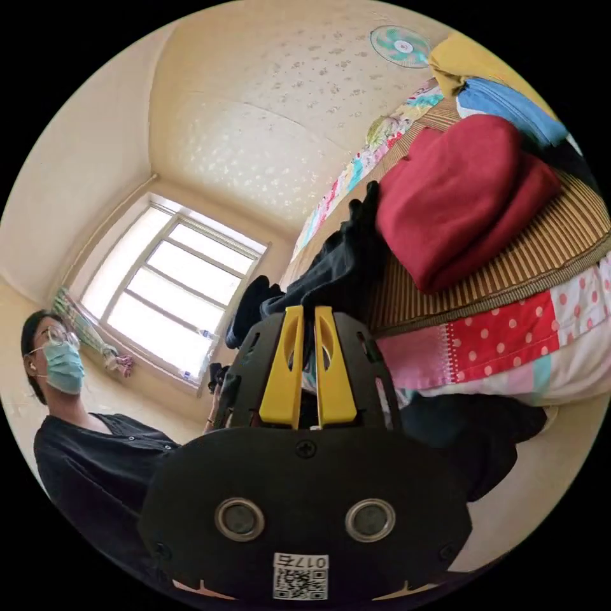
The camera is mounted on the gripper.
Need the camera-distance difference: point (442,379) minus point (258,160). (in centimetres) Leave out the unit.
-139.9
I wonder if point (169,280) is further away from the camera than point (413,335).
yes
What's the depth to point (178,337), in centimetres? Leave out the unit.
186.0
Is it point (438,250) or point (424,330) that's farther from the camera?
point (424,330)
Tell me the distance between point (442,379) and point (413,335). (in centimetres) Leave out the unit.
6.8
